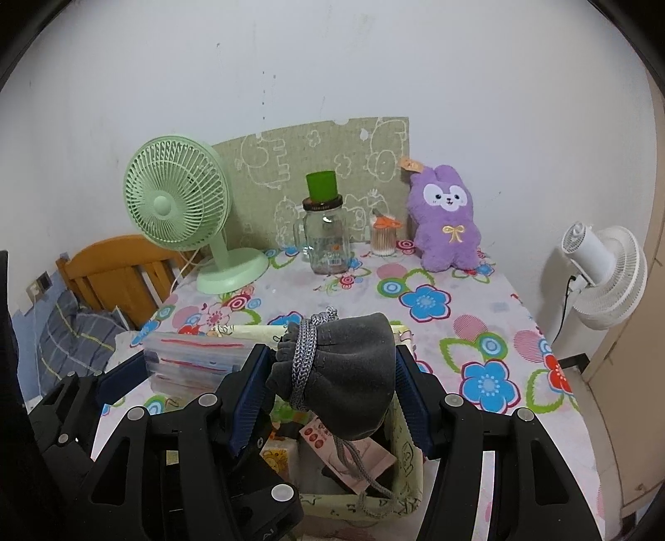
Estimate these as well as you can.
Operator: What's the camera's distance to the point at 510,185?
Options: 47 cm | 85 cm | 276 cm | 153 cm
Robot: 47 cm
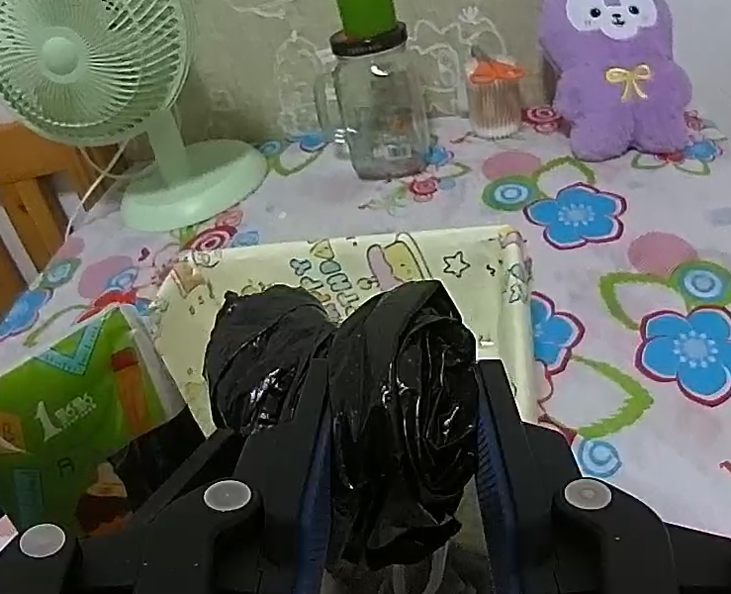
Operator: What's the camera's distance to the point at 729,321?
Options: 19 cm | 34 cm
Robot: 34 cm
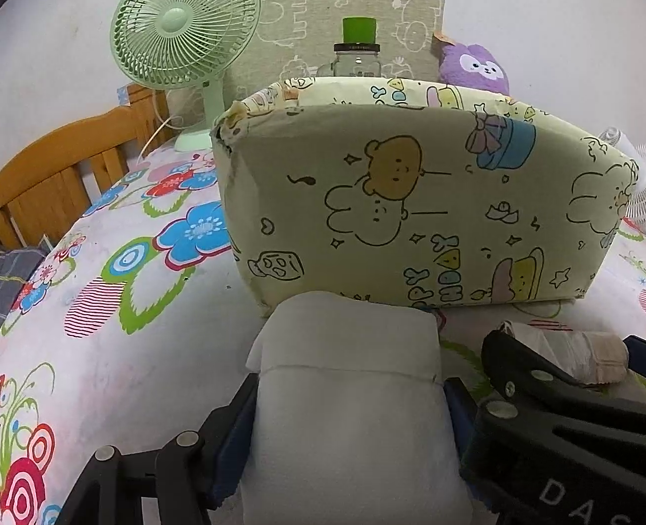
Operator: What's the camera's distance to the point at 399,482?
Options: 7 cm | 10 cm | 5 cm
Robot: 7 cm
